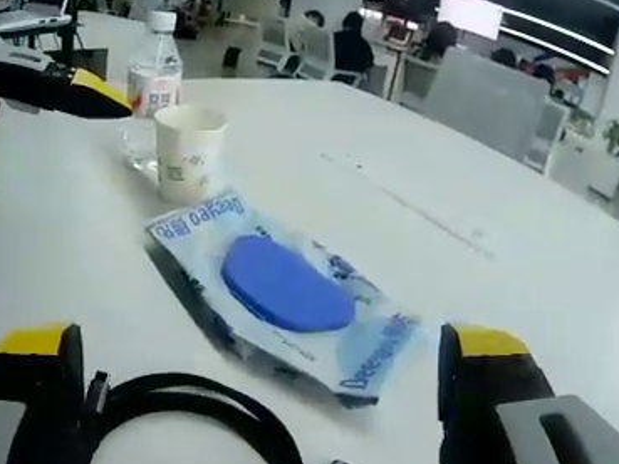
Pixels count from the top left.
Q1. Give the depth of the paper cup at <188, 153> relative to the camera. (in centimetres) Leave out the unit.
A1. 29.6

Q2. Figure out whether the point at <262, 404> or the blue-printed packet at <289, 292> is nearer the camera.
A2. point at <262, 404>

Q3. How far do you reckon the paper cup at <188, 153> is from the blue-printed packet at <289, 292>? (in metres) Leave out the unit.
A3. 0.152

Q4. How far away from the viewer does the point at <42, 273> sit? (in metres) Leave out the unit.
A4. 0.210

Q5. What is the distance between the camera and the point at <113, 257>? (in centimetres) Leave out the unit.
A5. 25.0

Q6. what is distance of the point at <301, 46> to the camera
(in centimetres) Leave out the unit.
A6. 305.2

